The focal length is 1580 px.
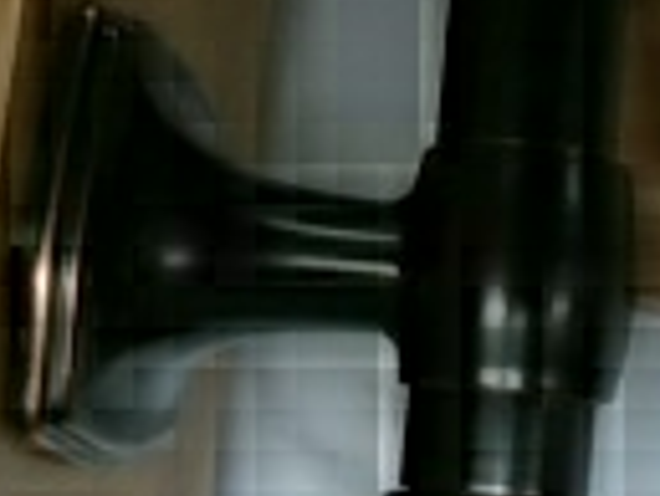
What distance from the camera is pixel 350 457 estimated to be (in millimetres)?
253

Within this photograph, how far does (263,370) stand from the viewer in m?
0.258

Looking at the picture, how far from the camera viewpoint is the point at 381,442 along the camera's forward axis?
252 mm

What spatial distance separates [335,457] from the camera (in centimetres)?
25.3
